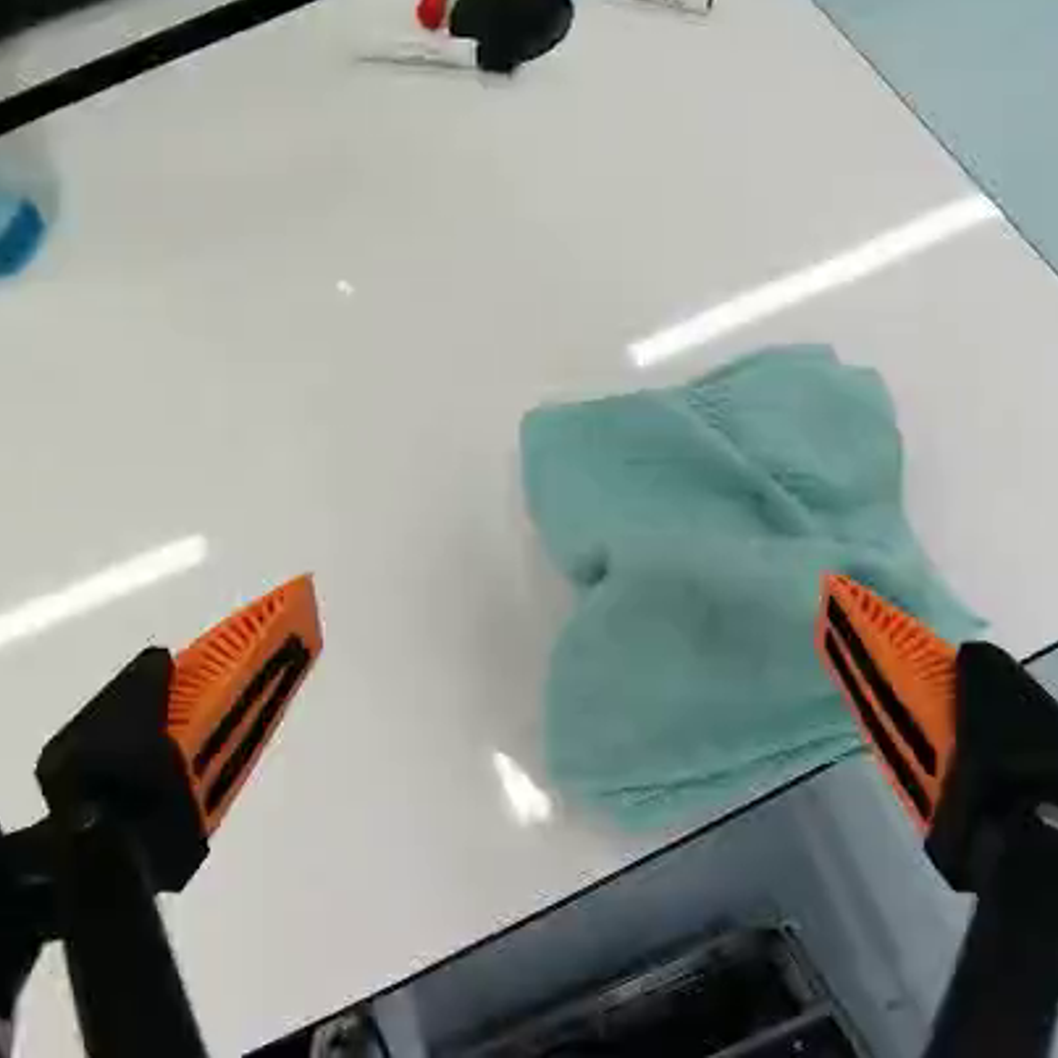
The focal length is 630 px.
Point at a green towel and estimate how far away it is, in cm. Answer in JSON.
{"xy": [720, 571], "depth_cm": 23.5}
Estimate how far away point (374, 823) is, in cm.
28.8
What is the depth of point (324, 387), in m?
0.36
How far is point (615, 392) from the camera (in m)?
0.35
